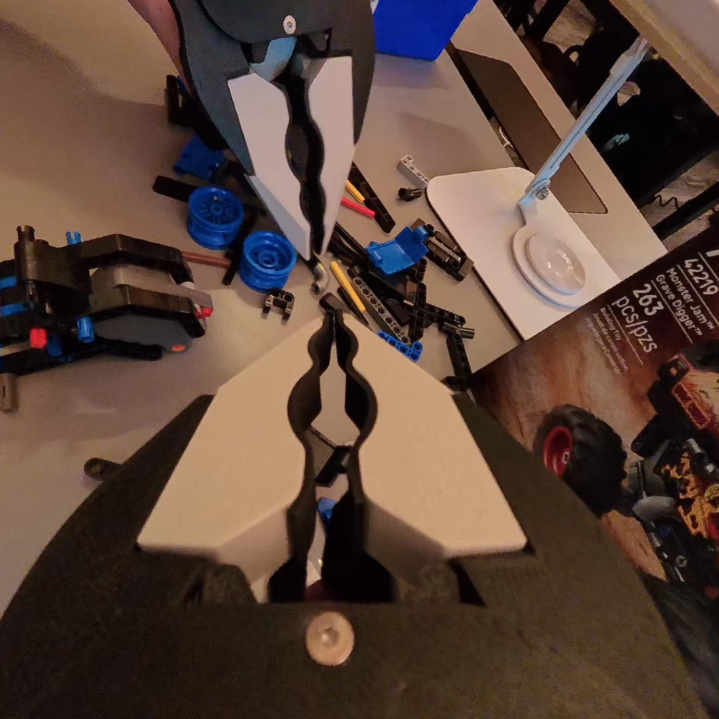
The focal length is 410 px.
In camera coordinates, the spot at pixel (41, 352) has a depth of 165 millimeters.
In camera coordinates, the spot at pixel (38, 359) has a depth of 165 millimeters.
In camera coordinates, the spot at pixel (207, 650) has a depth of 47 millimeters.
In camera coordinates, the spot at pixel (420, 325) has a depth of 270 millimeters.
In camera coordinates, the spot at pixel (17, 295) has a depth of 139 millimeters.
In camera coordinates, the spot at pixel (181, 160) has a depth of 247 millimeters.
